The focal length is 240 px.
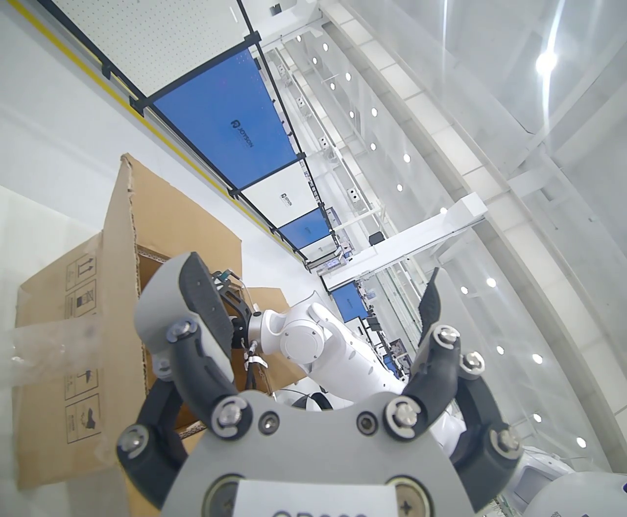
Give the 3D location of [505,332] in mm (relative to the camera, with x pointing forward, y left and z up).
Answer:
(7942, -6531, -2612)

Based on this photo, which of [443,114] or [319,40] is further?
[319,40]

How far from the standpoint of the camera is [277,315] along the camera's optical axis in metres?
0.439

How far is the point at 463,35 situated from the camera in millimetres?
6075

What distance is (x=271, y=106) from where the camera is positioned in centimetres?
230.8

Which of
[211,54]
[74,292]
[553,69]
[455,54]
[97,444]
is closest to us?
[97,444]

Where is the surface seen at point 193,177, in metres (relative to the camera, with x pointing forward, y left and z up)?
(2.343, 1.282, 0.822)

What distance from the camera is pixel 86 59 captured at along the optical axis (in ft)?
4.640

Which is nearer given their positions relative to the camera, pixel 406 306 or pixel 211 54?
pixel 211 54

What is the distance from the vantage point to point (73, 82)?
4.094 feet

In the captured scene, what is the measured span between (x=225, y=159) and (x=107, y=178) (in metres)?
1.567

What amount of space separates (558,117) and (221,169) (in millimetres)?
7856

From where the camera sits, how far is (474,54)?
6084mm

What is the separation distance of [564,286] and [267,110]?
8.454 meters

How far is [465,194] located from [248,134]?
23.409 ft

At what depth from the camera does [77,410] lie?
0.610ft

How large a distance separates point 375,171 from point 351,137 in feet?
5.961

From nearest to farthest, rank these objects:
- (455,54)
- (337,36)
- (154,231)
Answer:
(154,231), (455,54), (337,36)

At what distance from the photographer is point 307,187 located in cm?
370.6

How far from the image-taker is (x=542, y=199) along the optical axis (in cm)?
656.3

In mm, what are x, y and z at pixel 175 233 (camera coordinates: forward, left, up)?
(361, 226, 39)

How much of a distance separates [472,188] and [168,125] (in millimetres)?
7610
